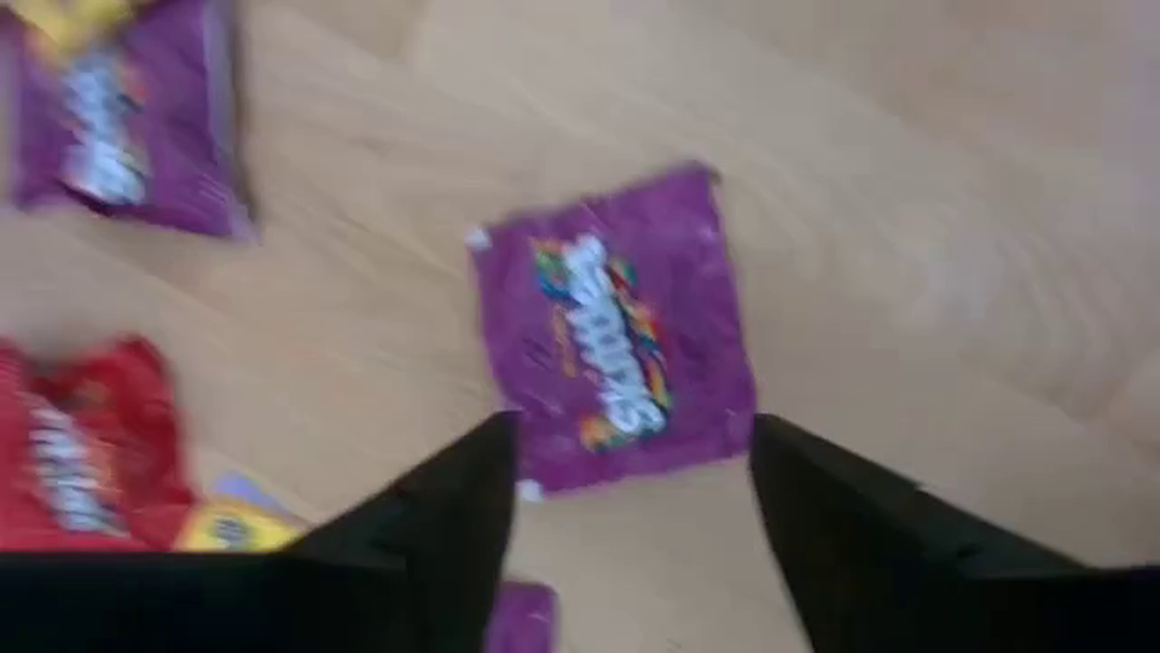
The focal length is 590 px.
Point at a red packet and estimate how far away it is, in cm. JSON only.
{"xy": [82, 452], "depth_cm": 18.8}
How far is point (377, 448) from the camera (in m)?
0.191
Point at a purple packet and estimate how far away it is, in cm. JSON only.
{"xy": [617, 354], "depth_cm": 16.1}
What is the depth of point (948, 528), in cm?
6.4
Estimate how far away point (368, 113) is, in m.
0.169
